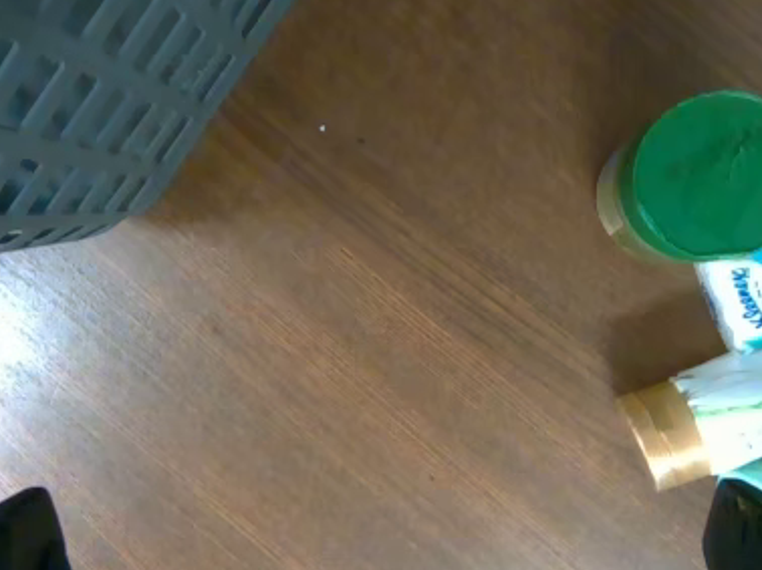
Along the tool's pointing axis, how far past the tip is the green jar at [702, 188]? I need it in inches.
6.8 inches more.
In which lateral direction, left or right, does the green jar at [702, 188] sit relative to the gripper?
The answer is right.
